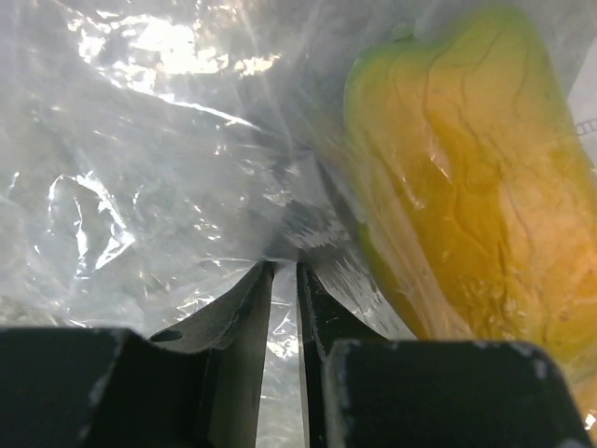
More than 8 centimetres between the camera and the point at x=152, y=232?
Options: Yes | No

Yes

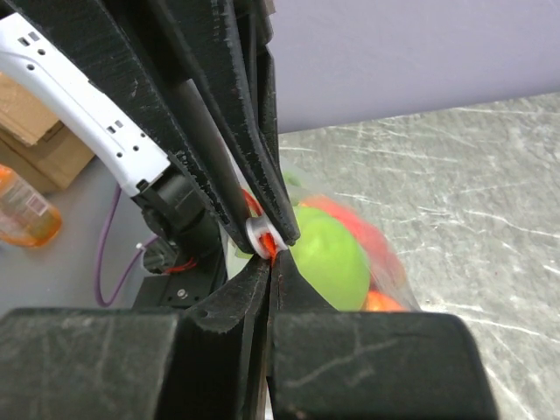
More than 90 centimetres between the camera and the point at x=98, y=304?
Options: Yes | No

No

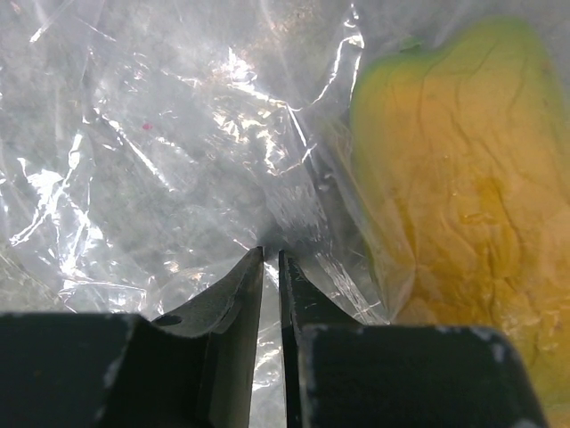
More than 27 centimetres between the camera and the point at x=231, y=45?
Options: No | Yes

No

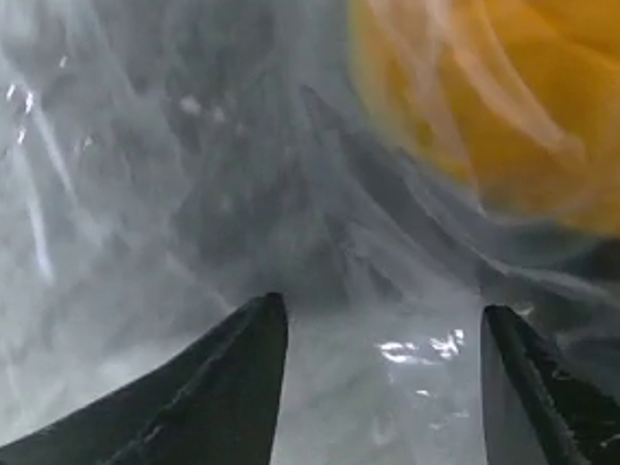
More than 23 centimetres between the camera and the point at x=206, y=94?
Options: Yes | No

No

